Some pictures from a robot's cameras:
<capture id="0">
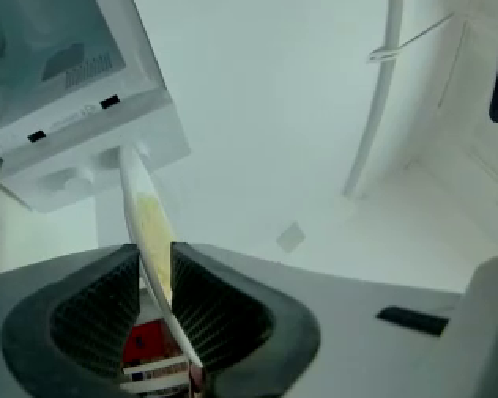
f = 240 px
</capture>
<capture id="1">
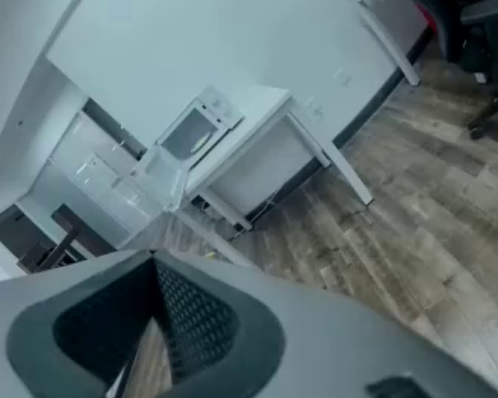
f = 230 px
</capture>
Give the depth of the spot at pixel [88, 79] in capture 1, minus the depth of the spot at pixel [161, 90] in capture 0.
38.2 inches

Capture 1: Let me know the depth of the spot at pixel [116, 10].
39.9 inches

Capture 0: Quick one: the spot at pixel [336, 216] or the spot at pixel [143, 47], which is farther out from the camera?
The spot at pixel [336, 216]

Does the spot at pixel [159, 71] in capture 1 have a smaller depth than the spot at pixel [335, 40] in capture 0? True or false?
False

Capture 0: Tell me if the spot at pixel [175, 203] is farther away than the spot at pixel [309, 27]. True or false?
True

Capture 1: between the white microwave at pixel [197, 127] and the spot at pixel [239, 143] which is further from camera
The white microwave at pixel [197, 127]

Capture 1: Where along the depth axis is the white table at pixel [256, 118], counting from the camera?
41.1 inches

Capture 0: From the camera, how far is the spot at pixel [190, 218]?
48.9 inches

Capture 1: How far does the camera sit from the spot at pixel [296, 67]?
57.7 inches

